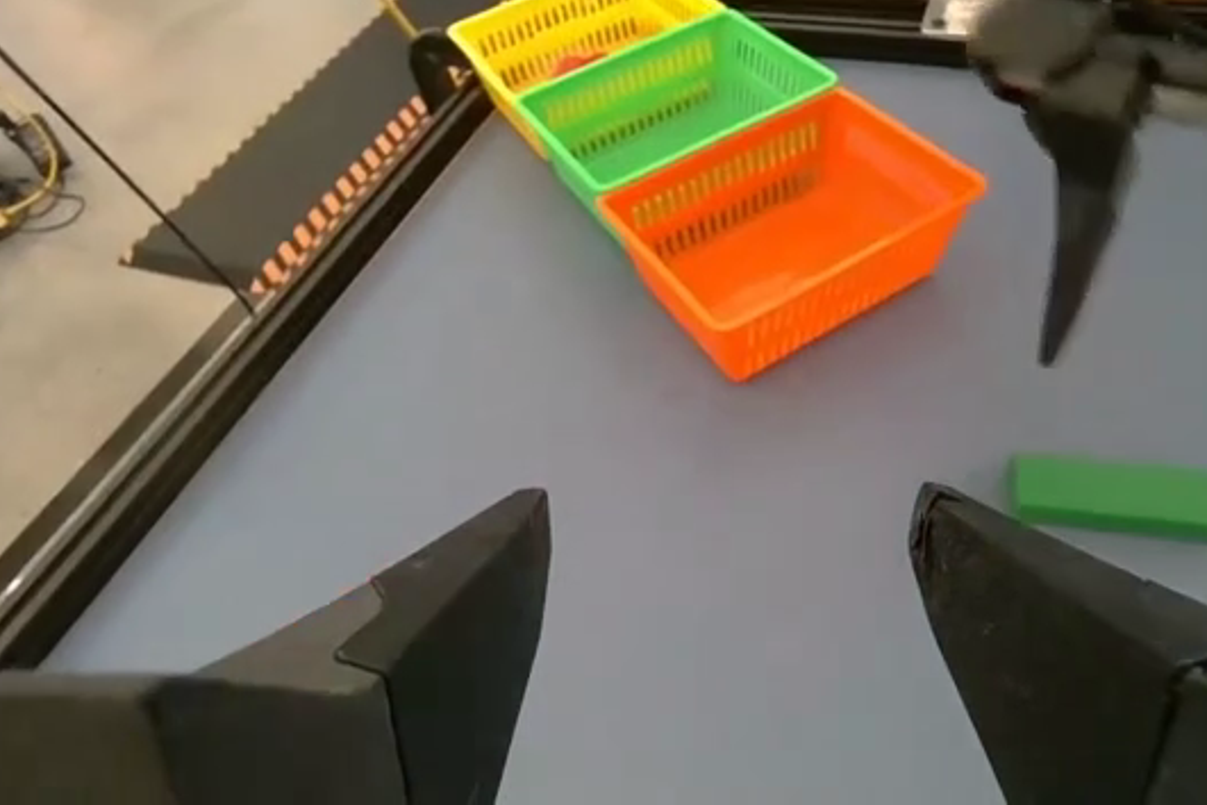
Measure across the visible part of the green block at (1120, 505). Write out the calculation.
Real span: about 2.7 cm
Edge pixels: (1118, 530), (1125, 463)
Span in pixels = sqrt((1125 - 1118)^2 + (530 - 463)^2) = 67 px
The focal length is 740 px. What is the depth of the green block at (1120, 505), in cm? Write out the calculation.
Depth = focal length * real span / span in pixels = 740 * 2.7 / 67 = 29.8 cm
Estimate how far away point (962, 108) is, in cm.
45.6
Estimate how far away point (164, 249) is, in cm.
186.9
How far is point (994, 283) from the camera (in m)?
0.369
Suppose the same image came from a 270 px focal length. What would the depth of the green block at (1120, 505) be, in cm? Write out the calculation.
Depth = focal length * real span / span in pixels = 270 * 2.7 / 67 = 10.9 cm
